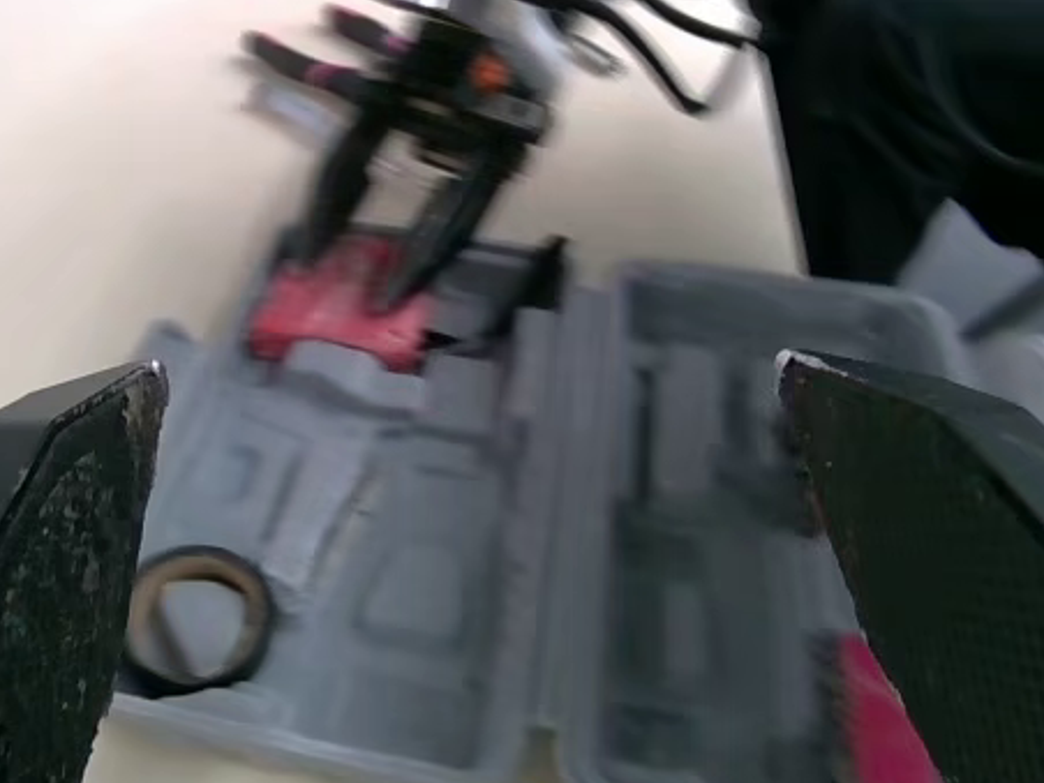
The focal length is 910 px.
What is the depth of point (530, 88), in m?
0.30
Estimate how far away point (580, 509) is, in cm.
24.7
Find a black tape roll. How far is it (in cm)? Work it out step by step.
Position in the image: (190, 562)
Opposite edges: (200, 546), (200, 689)
Span in the image = 689 − 546 = 143 px
Actual span ≈ 3.7 cm
Distance from the camera = focal length × actual span ÷ span in the image = 910 × 3.7 ÷ 143 = 23.5 cm
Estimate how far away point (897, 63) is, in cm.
79.7
